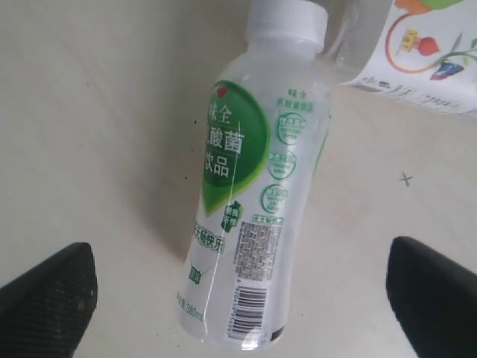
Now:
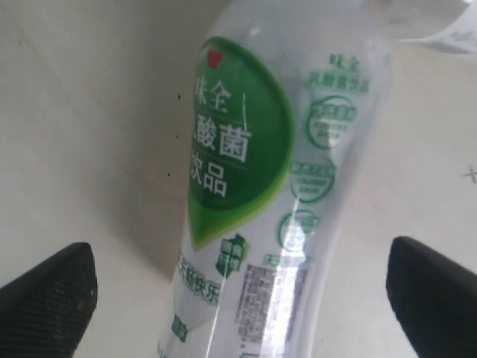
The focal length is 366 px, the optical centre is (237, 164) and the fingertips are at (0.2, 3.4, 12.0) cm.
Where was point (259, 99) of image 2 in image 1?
[249, 115]
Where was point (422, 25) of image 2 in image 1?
[347, 74]
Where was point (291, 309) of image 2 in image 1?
[271, 255]
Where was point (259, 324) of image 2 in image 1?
[249, 264]
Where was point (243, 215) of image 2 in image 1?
[239, 188]
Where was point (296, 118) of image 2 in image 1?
[270, 127]
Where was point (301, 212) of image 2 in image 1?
[275, 186]
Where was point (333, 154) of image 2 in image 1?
[294, 148]
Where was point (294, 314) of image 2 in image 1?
[273, 259]
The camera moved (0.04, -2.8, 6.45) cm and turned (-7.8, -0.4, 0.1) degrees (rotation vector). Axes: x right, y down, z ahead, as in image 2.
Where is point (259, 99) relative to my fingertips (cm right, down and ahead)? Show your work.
In image 1: (249, 115)
Lens distortion: small
Without the rotation = (249, 115) rotated by (7.8, 0.4, -0.1) degrees = (252, 63)
Shift in y = 63 - 99 = -36 px
Pixels from centre = 63 - 164 = -101 px
Depth = (focal length * move down - pixels from centre * move ahead) / shift = (366 * (-2.8) - (-101) * 6.45) / (-36) = (-1024.8 - (-651.45)) / (-36) = -373.35 / (-36) = 10.4 cm
Right of the camera = (x - centre x) * depth / focal length = (259 - 237) * 10.4 / 366 = 0.6 cm
Down from the camera = (y - centre y) * depth / focal length = (99 - 164) * 10.4 / 366 = -1.8 cm
Offset = (right, down, depth) - fingertips = (0.6, -1.8, 10.4) - (0.2, 3.4, 12.0) = (0.4, -5.2, -1.6) cm
Between the fingers? no
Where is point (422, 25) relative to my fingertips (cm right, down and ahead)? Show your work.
In image 1: (347, 74)
Lens distortion: small
Without the rotation = (347, 74) rotated by (7.8, 0.4, -0.1) degrees = (355, 19)
Shift in x = 355 - 422 = -67 px
Pixels from centre = 355 - 237 = 118 px
Depth = (focal length * move right - pixels from centre * move ahead) / shift = (366 * 0.04 - 118 * 6.45) / (-67) = (14.64 - 761.1) / (-67) = -746.46 / (-67) = 11.1 cm
Right of the camera = (x - centre x) * depth / focal length = (422 - 237) * 11.1 / 366 = 5.6 cm
Down from the camera = (y - centre y) * depth / focal length = (25 - 164) * 11.1 / 366 = -4.2 cm
Offset = (right, down, depth) - fingertips = (5.6, -4.2, 11.1) - (0.2, 3.4, 12.0) = (5.4, -7.6, -0.9) cm
Between the fingers? no
